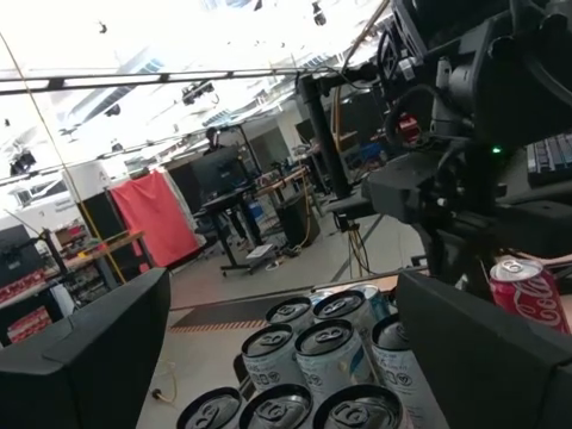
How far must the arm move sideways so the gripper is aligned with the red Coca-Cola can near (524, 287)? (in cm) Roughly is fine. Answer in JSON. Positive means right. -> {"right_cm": 30}
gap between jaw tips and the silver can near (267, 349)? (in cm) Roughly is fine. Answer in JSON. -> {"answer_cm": 26}
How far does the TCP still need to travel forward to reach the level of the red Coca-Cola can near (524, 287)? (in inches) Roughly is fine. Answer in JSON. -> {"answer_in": 11}
